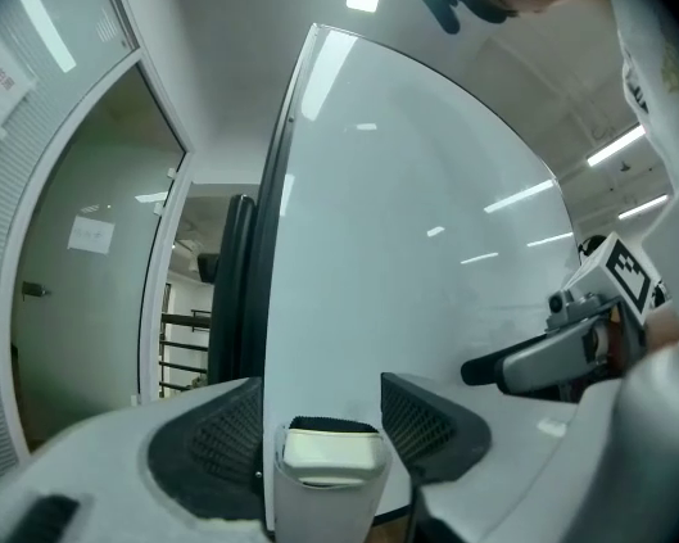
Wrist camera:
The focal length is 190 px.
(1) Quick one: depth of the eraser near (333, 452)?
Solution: 2.9 in
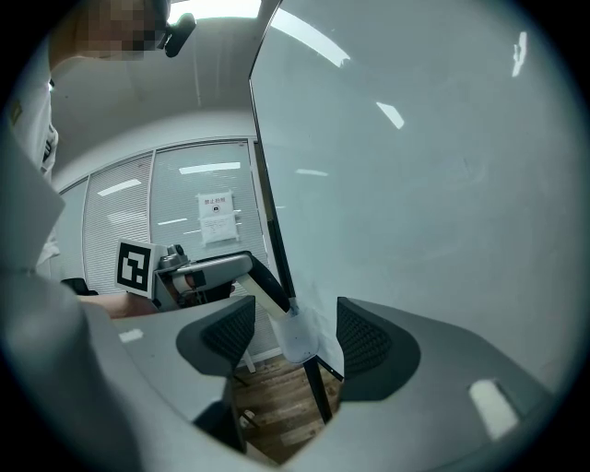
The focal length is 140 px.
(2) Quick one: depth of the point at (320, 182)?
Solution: 6.1 in
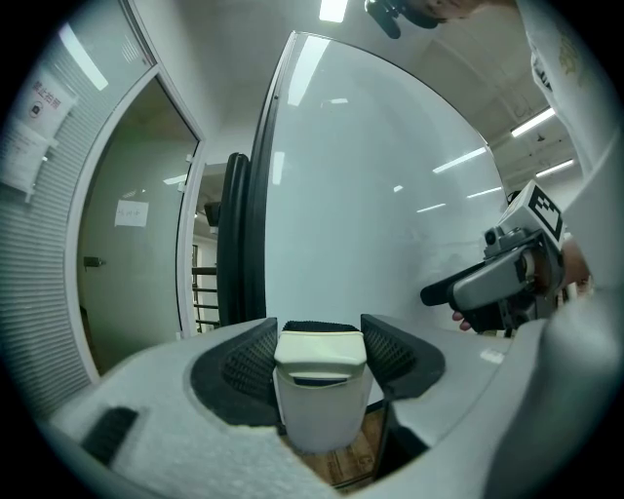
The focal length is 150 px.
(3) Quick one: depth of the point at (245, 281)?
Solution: 4.5 in
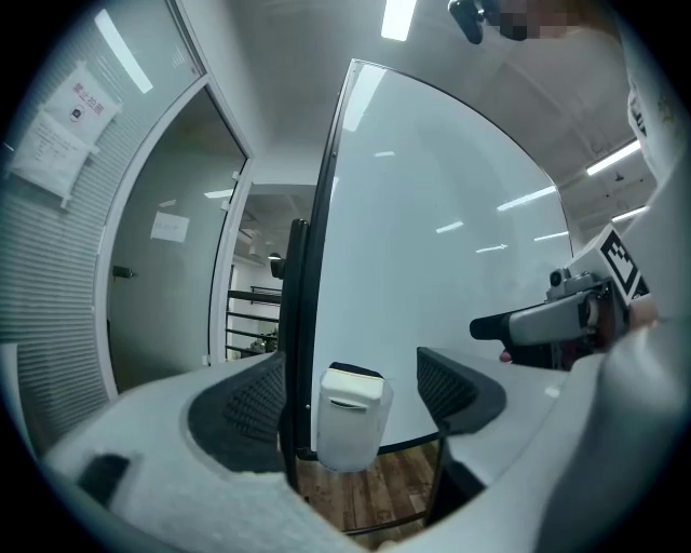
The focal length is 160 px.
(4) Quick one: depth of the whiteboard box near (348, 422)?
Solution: 4.3 in
